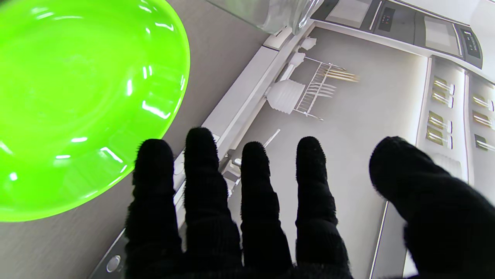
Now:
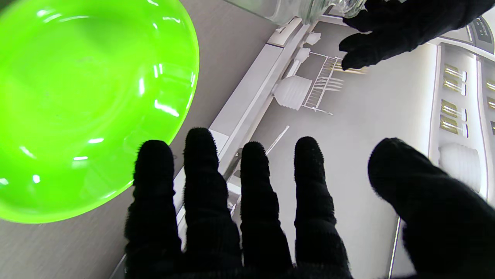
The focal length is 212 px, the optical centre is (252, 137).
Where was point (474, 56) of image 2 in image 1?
[462, 70]
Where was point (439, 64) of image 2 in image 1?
[429, 76]
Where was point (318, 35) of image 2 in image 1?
[314, 40]
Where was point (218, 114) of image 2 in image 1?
[208, 116]
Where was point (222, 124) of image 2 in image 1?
[212, 125]
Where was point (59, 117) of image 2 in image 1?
[42, 115]
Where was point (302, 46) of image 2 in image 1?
[297, 51]
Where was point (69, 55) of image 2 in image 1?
[54, 54]
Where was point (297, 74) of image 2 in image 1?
[290, 78]
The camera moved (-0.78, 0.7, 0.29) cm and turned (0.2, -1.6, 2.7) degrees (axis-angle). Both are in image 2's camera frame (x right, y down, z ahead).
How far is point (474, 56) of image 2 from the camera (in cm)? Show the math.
Match in image 1: (462, 70)
Lens distortion: too large to triangulate
Depth by eye ~ 58.9 cm
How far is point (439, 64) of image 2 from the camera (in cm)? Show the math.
Match in image 1: (429, 76)
Lens distortion: small
With the camera's turn undone = (429, 76) rotated by (-0.2, 1.6, -2.7) degrees = (436, 67)
Shift in x = 436 - 439 = -3 px, too small to triangulate
Depth by eye ~ 57.6 cm
